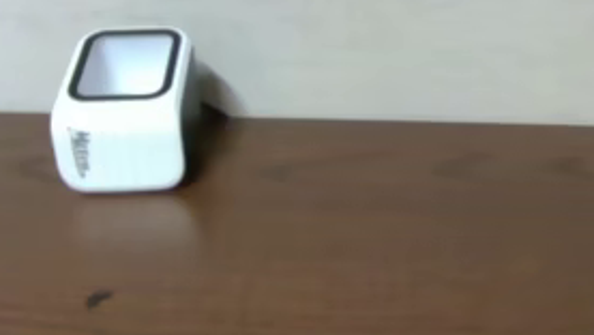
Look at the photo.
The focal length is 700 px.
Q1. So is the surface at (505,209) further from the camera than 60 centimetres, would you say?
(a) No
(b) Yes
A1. a

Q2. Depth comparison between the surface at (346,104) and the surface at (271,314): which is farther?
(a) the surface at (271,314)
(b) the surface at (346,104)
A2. b

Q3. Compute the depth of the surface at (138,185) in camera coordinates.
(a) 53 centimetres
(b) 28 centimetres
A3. a

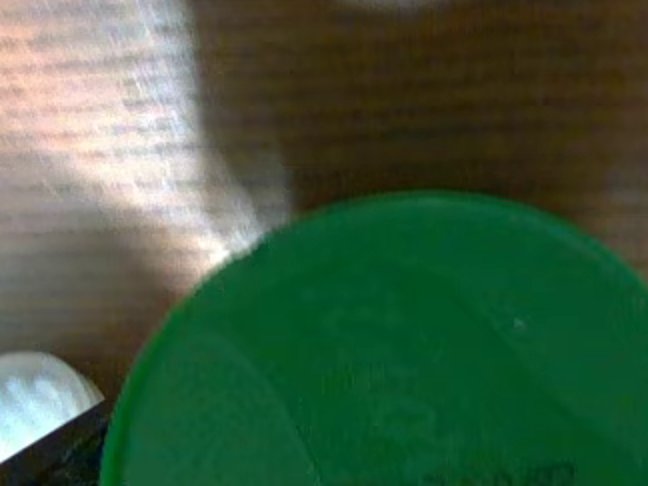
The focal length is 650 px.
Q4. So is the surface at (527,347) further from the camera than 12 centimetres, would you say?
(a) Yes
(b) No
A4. b

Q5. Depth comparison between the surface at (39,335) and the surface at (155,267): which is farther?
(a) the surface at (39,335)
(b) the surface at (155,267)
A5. a

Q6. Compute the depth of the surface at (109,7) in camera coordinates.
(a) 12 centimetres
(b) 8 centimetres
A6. b

